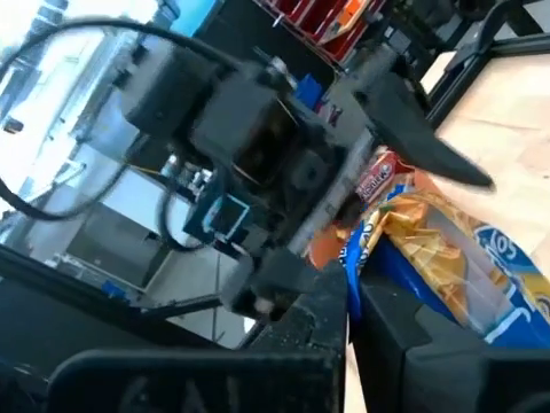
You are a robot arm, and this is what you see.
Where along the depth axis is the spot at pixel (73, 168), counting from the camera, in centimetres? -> 454.3 centimetres
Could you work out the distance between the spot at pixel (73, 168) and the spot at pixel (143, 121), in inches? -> 192.4 inches
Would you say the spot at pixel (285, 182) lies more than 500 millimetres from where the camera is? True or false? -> False
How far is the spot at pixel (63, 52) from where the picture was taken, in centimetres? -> 405.3 centimetres
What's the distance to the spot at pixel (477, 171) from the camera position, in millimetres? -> 175 millimetres
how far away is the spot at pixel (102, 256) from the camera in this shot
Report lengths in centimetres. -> 494.7 centimetres
